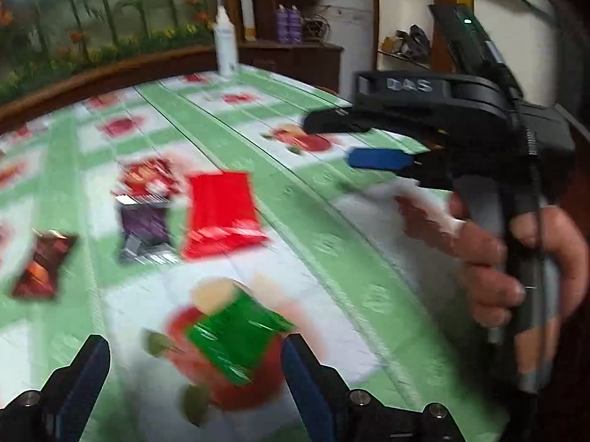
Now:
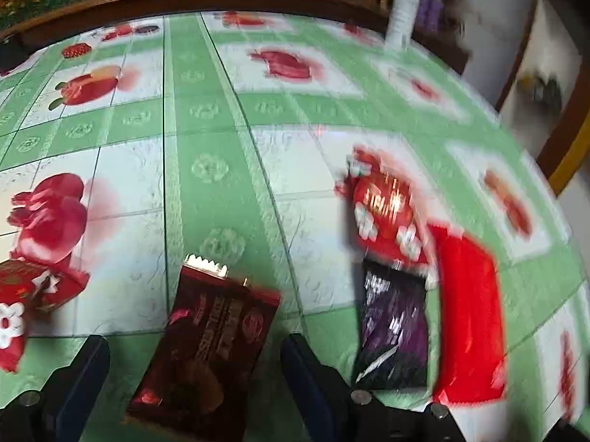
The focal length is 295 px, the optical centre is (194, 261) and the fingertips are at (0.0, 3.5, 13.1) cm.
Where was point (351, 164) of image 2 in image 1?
[127, 166]
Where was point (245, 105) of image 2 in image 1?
[82, 161]
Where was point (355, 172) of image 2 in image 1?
[127, 169]
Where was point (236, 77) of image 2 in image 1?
[82, 146]
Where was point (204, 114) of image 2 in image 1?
[58, 173]
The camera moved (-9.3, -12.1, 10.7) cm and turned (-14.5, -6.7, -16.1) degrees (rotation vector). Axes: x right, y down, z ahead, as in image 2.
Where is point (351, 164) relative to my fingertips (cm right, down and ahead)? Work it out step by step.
Same point in image 1: (127, 166)
Lens distortion: too large to triangulate
Depth ≈ 14.5 cm
Right of the camera ≈ 9.0 cm
Down from the camera ≈ -5.5 cm
From the fingertips = (right, down, depth) - fingertips = (9.0, -5.5, 14.5) - (0.0, 3.5, 13.1) = (9.0, -9.0, 1.4) cm
Between the fingers? no
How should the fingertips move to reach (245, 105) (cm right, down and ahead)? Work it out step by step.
Same point in image 1: (82, 161)
Lens distortion: too large to triangulate
Depth ≈ 20.8 cm
Right of the camera ≈ 4.0 cm
Down from the camera ≈ -12.4 cm
From the fingertips = (right, down, depth) - fingertips = (4.0, -12.4, 20.8) - (0.0, 3.5, 13.1) = (4.0, -15.9, 7.7) cm
Between the fingers? no
